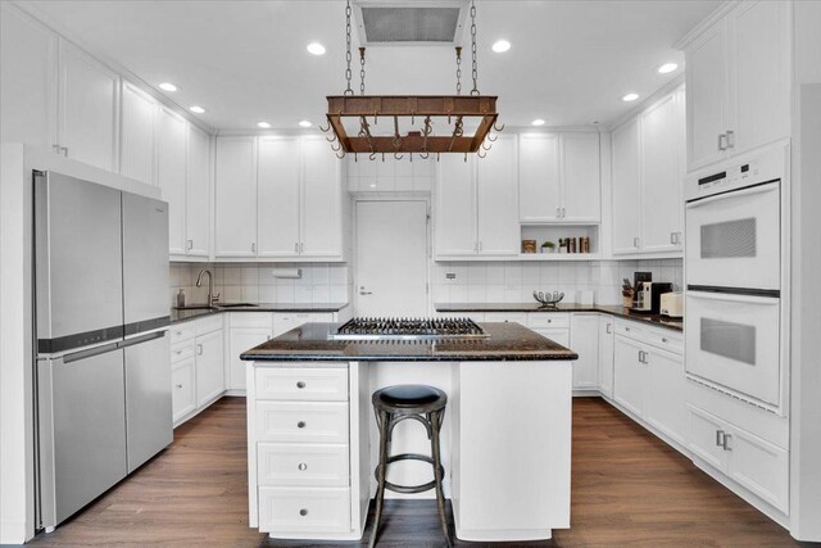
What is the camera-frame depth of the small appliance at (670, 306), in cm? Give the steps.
Edge pixels: (671, 291), (671, 317)
Real size across the line of sight: about 19.9 cm
Size in pixels = 317 - 291 = 26 px
Focal length: about 410 px
Distance = focal length * real size / size in pixels = 410 * 19.9 / 26 = 313.8 cm
